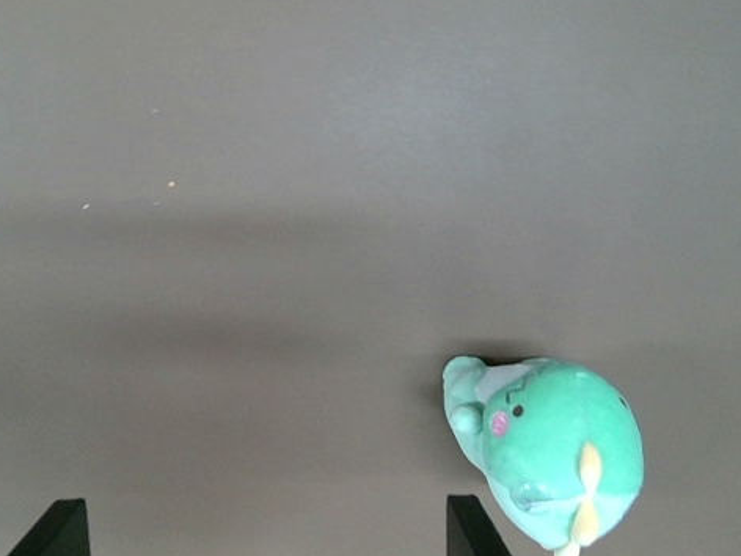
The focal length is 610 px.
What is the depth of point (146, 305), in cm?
55.2
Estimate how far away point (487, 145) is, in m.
0.505
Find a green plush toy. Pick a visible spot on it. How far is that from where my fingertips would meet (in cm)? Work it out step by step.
Where the fingertips would meet: at (268, 508), depth ≈ 16.4 cm
Green plush toy: at (550, 432), depth ≈ 37.6 cm
Forward = object depth − fingertip depth = 37.6 − 16.4 = 21.2 cm
Right of the fingertips ≈ 16.1 cm
Down from the fingertips ≈ 3.1 cm
Distance = √(forward² + right² + down²) = √(21.2² + 16.1² + 3.1²) = 26.8 cm
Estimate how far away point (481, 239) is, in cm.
52.1
